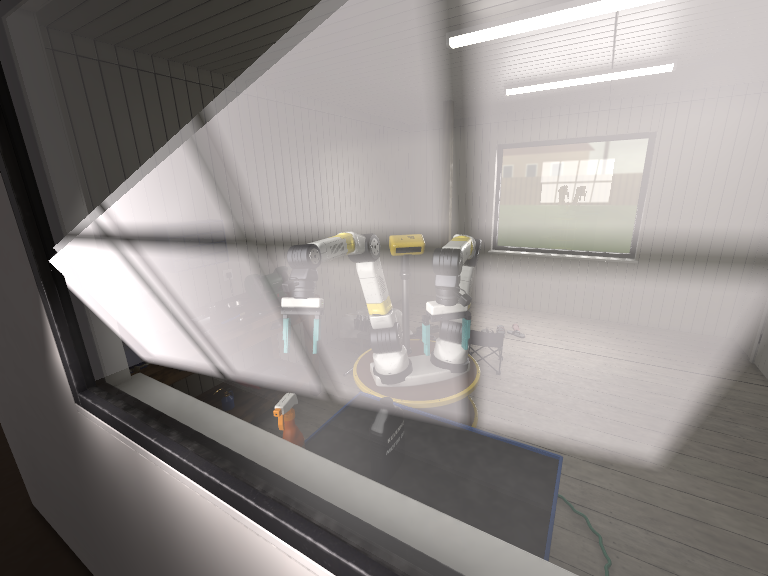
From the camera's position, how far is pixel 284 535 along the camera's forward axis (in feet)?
2.069

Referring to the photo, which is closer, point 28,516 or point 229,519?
point 229,519

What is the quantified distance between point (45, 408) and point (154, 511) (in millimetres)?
714

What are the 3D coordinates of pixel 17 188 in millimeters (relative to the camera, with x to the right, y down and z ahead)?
(-922, -250, 887)

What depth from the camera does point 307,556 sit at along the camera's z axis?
1.997 feet

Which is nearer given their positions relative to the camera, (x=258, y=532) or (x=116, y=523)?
(x=258, y=532)

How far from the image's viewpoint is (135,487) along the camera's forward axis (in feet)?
3.256

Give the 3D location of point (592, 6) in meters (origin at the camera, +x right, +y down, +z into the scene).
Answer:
(0.952, -1.285, 1.609)

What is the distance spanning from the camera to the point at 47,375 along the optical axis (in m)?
1.160

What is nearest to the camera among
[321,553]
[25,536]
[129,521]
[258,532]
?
[321,553]

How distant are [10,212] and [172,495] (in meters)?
0.852

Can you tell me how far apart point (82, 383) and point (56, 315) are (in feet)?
0.723

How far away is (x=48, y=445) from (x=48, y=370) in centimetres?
53.9

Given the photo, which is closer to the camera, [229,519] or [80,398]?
[229,519]

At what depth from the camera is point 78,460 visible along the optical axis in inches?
48.80

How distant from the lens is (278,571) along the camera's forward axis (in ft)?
2.227

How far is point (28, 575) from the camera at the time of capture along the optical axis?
166.4cm

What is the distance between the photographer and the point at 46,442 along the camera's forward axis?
142.7cm

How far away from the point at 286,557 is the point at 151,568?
2.735ft

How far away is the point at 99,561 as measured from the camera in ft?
4.916

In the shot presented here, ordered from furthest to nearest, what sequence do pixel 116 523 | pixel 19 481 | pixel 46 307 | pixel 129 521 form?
pixel 19 481, pixel 116 523, pixel 129 521, pixel 46 307

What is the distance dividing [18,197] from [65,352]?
430 millimetres

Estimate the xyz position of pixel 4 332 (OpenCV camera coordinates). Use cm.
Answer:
(-140.9, 16.5, 130.9)
